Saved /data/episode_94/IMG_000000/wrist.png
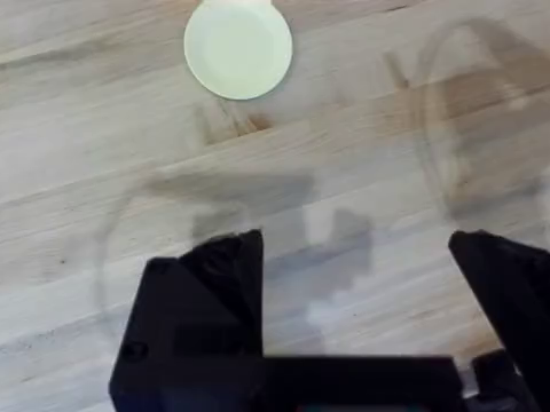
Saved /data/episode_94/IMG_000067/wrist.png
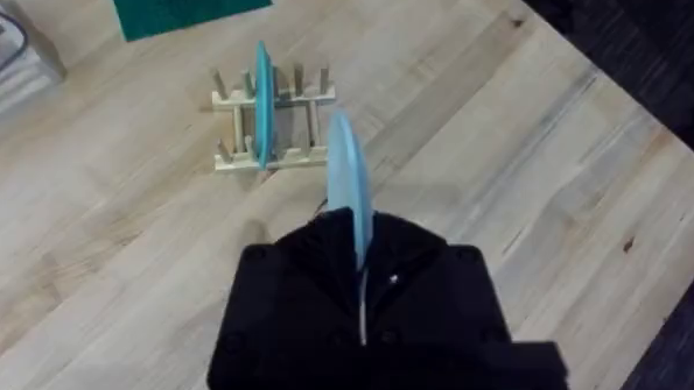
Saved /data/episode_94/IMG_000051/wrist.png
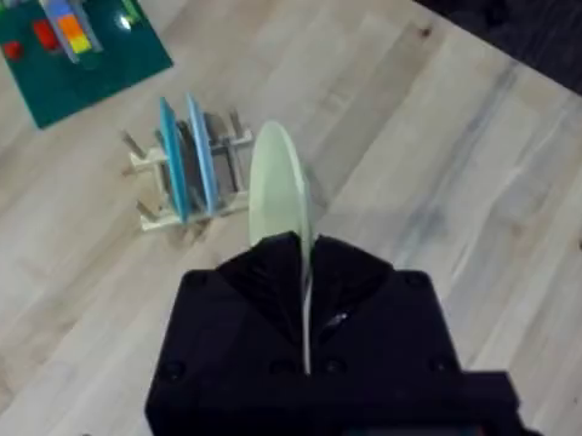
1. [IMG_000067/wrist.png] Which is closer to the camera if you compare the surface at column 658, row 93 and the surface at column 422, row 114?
the surface at column 422, row 114
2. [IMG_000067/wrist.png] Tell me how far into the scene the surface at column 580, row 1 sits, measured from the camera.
1.608 m
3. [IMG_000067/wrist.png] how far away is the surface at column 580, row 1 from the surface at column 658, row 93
0.457 m
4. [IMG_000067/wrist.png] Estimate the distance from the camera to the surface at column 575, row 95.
0.494 m
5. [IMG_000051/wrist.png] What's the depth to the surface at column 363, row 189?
0.463 m
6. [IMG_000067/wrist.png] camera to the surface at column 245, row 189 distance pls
0.434 m
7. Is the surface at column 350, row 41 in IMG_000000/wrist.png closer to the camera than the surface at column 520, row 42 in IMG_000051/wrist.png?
yes
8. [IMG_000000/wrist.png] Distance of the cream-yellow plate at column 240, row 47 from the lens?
0.447 m
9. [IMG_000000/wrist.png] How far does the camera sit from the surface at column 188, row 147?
0.444 m
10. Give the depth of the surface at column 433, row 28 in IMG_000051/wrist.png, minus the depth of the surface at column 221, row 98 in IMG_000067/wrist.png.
0.078 m
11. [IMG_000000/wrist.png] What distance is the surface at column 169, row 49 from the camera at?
0.442 m
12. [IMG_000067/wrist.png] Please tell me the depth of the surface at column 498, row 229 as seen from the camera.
0.450 m
